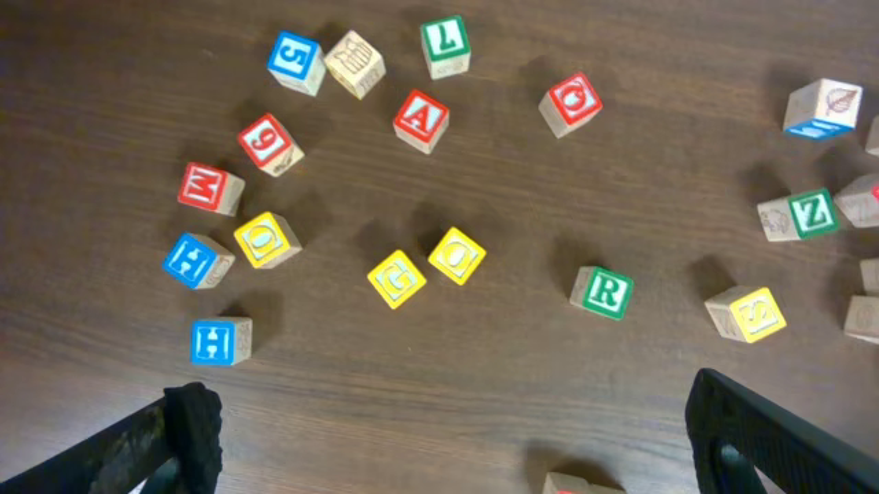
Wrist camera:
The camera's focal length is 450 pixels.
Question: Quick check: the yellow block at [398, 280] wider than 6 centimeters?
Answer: no

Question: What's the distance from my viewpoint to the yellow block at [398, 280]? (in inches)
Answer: 12.3 inches

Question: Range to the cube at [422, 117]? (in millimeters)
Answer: 316 millimeters

